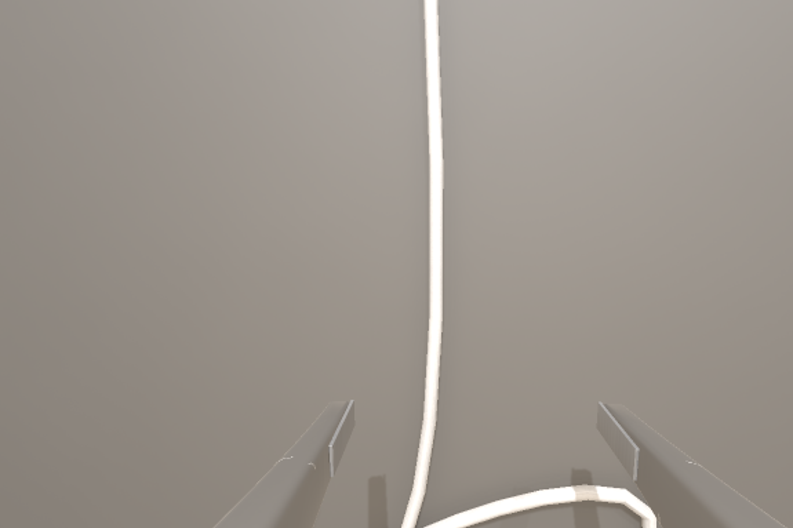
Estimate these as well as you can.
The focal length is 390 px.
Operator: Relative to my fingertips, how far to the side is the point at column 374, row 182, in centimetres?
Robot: It's 3.9 centimetres left.
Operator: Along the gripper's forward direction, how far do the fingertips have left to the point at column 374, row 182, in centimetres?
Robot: Approx. 5.3 centimetres.
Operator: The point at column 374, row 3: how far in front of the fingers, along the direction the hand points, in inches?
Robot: Something like 2.3 inches.
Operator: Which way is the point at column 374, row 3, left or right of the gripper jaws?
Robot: Hmm, left.
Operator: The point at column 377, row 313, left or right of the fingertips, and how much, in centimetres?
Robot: From here, 3.8 centimetres left.
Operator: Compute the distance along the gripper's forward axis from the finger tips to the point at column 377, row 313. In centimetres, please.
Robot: Roughly 4.9 centimetres.
